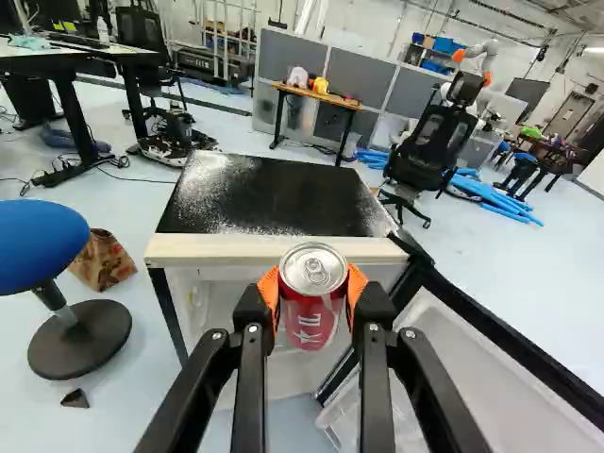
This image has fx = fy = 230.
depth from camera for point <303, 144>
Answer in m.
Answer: 3.20 m
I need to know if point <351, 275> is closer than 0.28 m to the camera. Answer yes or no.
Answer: yes
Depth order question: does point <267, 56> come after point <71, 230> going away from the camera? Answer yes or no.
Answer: yes
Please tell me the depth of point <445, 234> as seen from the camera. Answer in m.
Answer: 2.15 m
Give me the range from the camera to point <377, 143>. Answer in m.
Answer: 3.20 m
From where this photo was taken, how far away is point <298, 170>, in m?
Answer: 0.62 m
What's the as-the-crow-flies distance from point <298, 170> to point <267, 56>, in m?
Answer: 2.92 m
